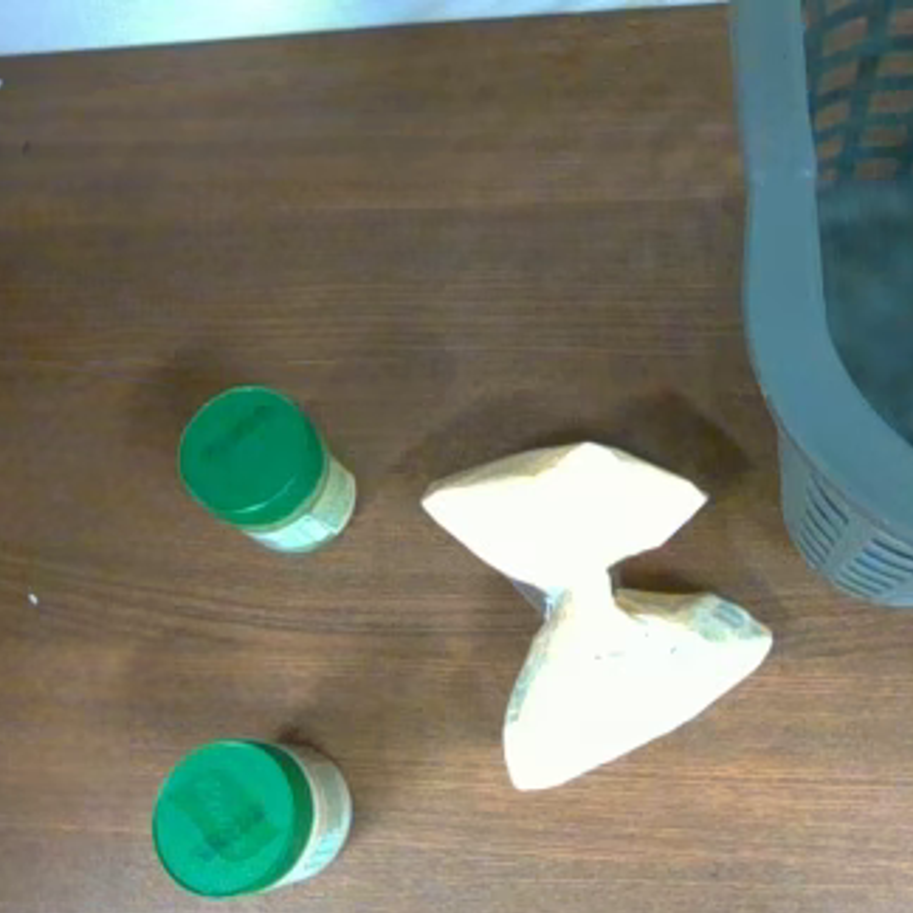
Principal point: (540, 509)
[request] Assuming the axes x right, y up, z backward, what is the location of the bottle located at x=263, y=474 in m relative to the camera?
[reply] [-0.133, 0.017, -0.439]
[request] so where's the white pouch relative to the camera? x, y, z please, in m, axes x right, y up, z backward.
[reply] [0.012, 0.000, -0.441]
